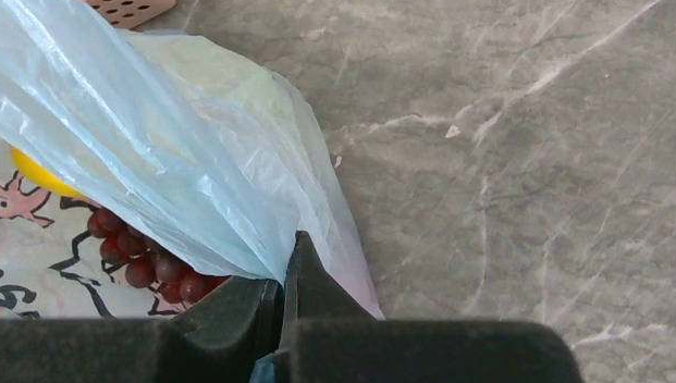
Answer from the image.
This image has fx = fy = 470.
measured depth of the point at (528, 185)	0.27 m
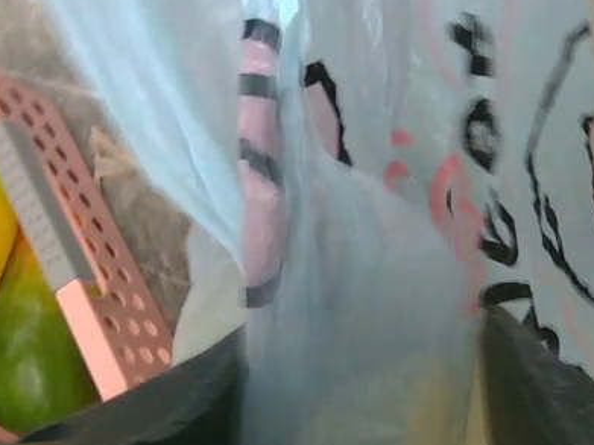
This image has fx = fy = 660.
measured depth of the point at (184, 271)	0.35 m
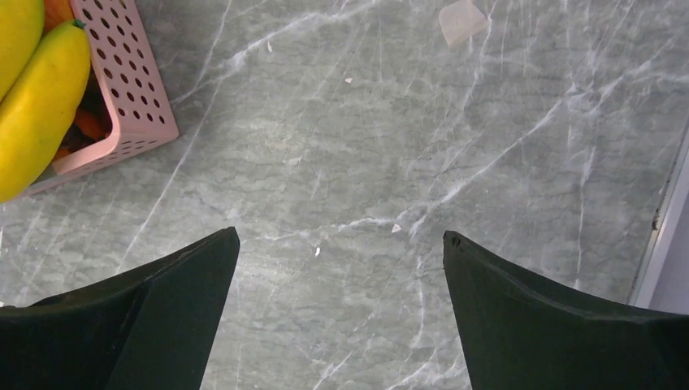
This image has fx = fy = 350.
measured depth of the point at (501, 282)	0.09 m
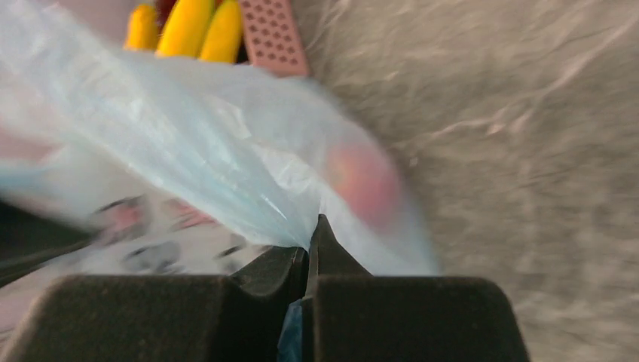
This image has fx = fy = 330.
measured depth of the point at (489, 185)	0.26 m
